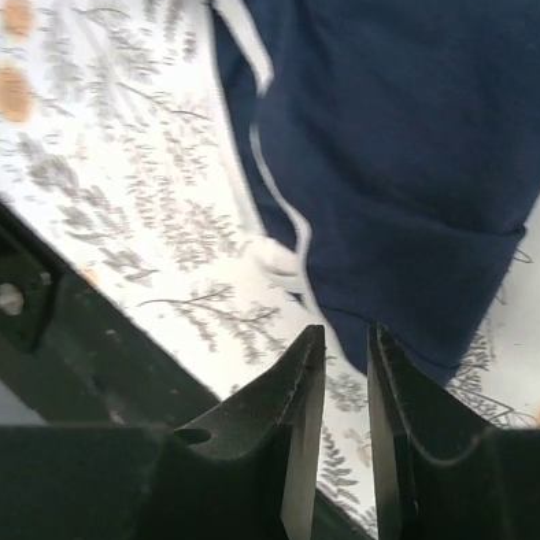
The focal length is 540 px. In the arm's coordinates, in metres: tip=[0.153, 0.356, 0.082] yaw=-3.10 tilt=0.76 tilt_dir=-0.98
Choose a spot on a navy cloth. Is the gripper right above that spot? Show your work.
Navy cloth: pixel (442, 60)
Spot straight below the gripper: (409, 293)
Gap right in the picture ≈ 0.010 m
Gap up in the picture ≈ 0.077 m
Picture right, in the arm's axes = (cos(yaw), sin(yaw)) = (cos(-3.10), sin(-3.10)) = (-0.999, -0.042)
Picture up, in the arm's axes = (-sin(yaw), cos(yaw)) = (0.042, -0.999)
Move = gap right × picture right + gap up × picture up = 0.010 × (-0.999, -0.042) + 0.077 × (0.042, -0.999) = (-0.007, -0.077) m
New position = tip + move = (0.153, 0.356) + (-0.007, -0.077) = (0.146, 0.279) m
Distance to move = √((-0.007)² + (-0.077)²) = 0.077 m
Lined up (within 0.02 m)? 0.077 ≥ 0.02, so no
